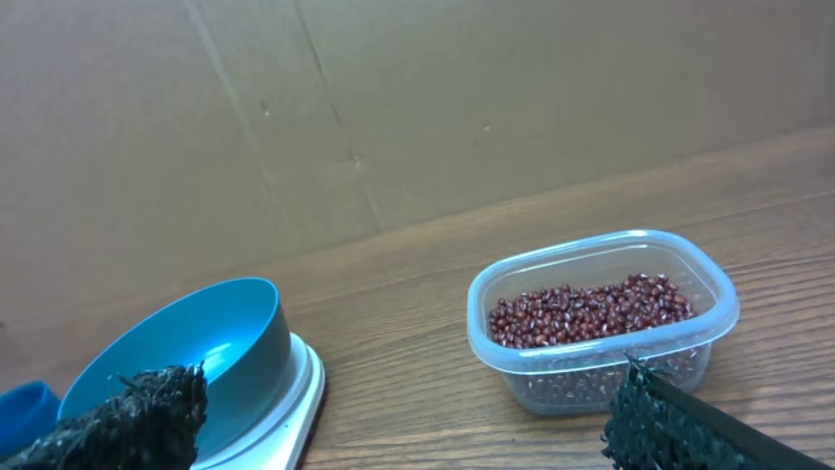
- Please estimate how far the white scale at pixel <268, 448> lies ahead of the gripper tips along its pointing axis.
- about 14.5 centimeters
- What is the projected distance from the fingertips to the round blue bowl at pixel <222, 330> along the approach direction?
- about 25.6 centimeters
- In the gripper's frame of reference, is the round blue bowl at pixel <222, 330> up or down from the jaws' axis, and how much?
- 18.2 centimeters down
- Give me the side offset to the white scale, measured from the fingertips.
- 10.9 centimeters left
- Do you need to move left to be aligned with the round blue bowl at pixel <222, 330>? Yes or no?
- yes
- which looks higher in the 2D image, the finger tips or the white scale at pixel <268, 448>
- the finger tips
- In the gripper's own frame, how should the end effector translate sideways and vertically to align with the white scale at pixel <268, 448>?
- 10.9 centimeters left; 20.3 centimeters down
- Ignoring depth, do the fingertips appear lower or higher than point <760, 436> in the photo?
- higher
